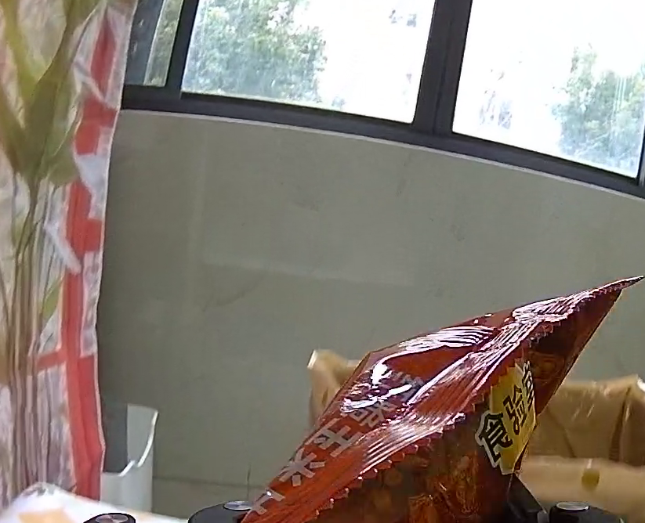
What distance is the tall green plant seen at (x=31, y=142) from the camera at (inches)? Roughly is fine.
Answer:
23 in
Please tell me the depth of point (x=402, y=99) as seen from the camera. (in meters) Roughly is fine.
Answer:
1.65 m
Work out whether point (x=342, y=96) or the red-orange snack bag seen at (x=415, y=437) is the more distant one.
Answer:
point (x=342, y=96)
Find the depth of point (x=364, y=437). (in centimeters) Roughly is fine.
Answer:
9 cm
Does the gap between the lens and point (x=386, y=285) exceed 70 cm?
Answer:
yes
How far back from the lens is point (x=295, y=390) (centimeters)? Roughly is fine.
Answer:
156 cm
